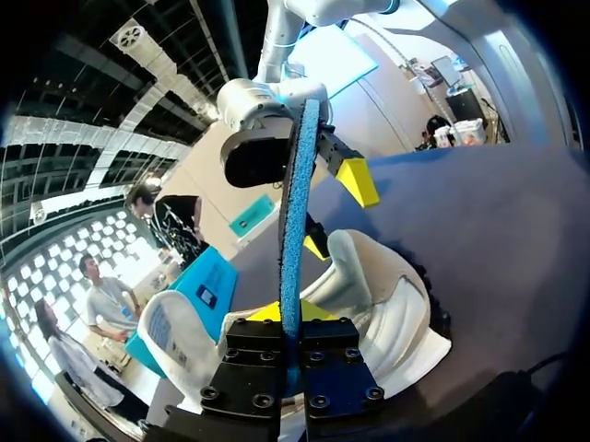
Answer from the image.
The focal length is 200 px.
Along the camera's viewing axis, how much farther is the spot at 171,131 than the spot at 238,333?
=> around 4895 mm
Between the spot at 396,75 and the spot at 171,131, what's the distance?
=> around 6421 mm
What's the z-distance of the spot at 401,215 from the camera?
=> around 282 mm
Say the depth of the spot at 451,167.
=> around 259 mm
